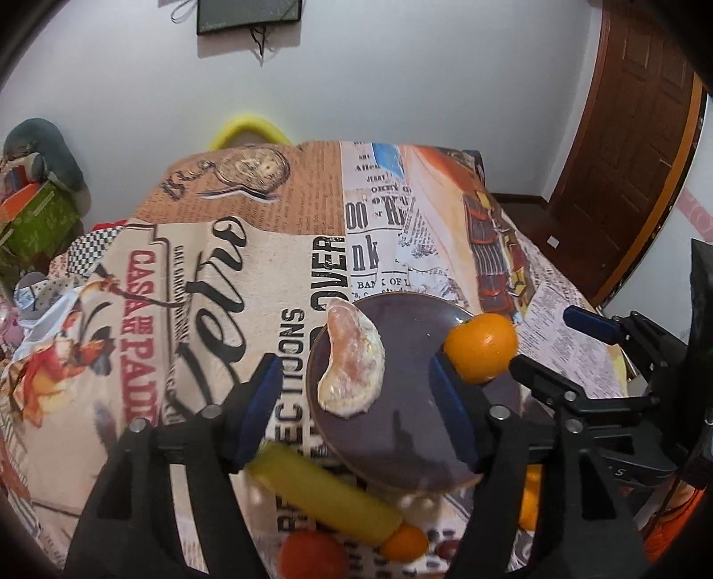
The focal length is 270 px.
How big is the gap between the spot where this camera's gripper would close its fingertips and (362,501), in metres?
0.105

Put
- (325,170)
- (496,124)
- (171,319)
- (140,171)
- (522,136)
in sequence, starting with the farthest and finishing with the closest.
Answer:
(522,136) > (496,124) > (140,171) > (325,170) > (171,319)

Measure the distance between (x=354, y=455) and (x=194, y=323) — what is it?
0.586 ft

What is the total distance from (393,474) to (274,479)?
0.083 meters

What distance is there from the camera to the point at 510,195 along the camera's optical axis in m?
1.704

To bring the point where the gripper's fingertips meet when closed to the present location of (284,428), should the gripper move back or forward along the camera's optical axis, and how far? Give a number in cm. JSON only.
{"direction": "forward", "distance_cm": 5.9}

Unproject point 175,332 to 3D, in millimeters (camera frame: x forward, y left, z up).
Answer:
(229, 183, -45)

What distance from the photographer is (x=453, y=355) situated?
0.211 meters

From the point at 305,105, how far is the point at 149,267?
1.028 meters

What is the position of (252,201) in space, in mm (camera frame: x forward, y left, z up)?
(356, 148, 123)

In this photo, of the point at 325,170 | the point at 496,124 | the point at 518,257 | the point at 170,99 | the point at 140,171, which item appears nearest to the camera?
the point at 518,257

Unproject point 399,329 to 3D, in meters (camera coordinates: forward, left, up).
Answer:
(0.258, -0.040, -0.040)

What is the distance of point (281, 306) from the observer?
0.898 feet

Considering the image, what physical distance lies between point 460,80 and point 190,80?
4.039 feet

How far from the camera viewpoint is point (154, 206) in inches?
12.24

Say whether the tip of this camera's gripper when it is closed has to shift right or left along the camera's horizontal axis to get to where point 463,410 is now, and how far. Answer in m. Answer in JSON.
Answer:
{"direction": "right", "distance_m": 0.033}

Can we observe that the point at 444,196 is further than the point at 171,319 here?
Yes

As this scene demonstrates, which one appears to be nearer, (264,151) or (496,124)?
(264,151)

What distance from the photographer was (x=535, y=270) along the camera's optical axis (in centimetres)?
34.8

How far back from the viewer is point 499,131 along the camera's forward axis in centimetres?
127.8

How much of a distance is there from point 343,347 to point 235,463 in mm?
164

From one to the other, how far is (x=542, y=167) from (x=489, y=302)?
1.981 metres

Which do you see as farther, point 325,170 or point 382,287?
point 325,170

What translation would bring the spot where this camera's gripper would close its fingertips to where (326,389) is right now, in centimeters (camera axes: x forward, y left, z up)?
(5.9, 2.2, -3.9)

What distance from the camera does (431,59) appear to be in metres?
0.901

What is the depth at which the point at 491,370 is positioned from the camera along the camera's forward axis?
191 millimetres

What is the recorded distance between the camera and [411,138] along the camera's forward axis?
1219 millimetres
